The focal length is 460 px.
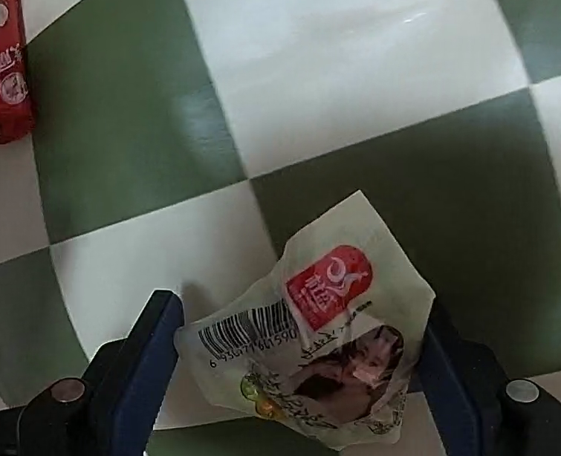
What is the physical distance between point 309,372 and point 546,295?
6.3 cm

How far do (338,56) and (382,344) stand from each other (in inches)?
2.82

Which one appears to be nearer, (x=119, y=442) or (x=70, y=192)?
(x=119, y=442)

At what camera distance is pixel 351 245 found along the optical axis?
100mm

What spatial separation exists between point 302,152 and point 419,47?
0.133 feet

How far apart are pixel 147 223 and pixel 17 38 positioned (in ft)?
0.290

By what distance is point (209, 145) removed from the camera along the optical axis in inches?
4.93

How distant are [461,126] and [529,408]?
0.068m

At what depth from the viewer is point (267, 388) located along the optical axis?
0.111 metres

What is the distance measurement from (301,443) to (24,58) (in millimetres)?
164

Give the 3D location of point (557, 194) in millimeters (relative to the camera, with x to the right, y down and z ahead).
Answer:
(68, -7, 99)

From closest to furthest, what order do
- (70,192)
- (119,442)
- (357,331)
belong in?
(119,442)
(357,331)
(70,192)

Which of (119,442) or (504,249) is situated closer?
(119,442)

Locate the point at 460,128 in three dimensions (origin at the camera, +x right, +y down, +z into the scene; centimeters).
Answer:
(4.4, -2.4, 10.4)

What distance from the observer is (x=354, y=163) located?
114 millimetres

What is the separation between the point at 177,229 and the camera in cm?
13.2

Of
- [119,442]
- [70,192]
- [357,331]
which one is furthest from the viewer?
[70,192]

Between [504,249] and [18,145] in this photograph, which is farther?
[18,145]

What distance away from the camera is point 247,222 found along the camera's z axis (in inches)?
4.92

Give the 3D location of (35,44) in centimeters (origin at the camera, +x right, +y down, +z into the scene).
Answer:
(-9.2, -6.5, 14.2)

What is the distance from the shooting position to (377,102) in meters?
0.110

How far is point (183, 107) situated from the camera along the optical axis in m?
0.125

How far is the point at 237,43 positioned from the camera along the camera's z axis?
11.8 centimetres
